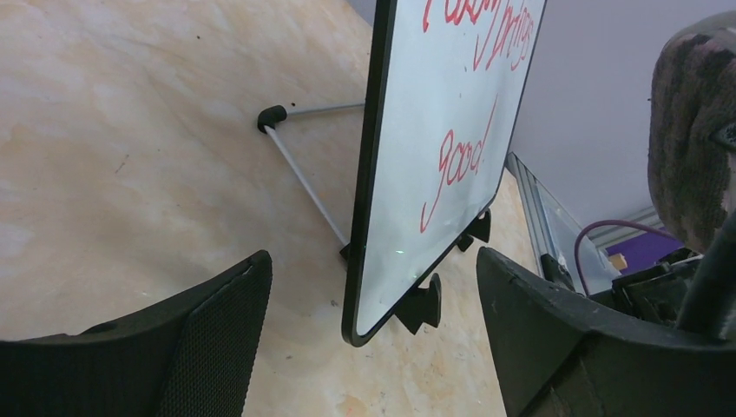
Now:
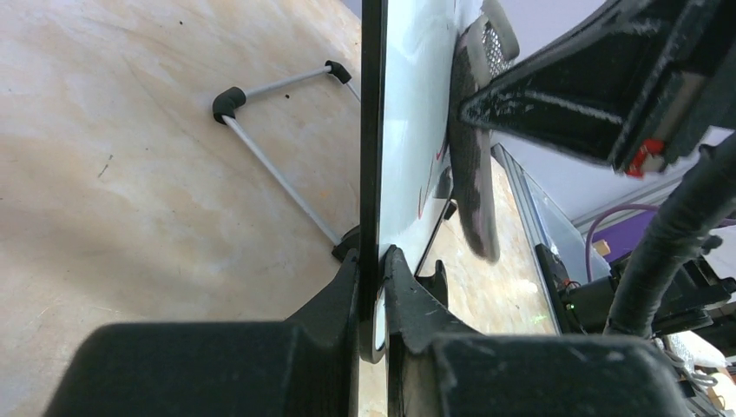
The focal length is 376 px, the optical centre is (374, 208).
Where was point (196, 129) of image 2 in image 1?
[206, 134]
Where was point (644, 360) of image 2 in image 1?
on the gripper
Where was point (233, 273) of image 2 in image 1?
[228, 262]
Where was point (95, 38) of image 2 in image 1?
[121, 53]
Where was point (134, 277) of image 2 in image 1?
[140, 260]
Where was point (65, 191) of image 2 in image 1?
[87, 184]
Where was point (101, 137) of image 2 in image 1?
[120, 139]
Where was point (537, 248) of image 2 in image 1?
[543, 257]
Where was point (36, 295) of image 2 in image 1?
[57, 269]
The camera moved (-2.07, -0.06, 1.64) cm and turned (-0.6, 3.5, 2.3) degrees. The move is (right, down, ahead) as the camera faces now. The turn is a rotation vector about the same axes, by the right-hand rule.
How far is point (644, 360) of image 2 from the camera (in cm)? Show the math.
Match in image 1: it moves with the camera, so can't triangulate
Depth by eye ≈ 3.1 cm
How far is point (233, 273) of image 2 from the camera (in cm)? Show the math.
Match in image 1: (228, 262)
Lens distortion: small
Corrected for the turn = (228, 262) rotated by (0.6, -3.5, -2.3) degrees = (203, 266)
Disparity in x = 203 - 233 = -30 px
Pixels from centre = 203 - 374 = -171 px
Depth = (focal length * move right - pixels from centre * move ahead) / disparity = (376 * (-2.07) - (-171) * 1.64) / (-30) = (-778.32 - (-280.44)) / (-30) = -497.88 / (-30) = 16.6 cm
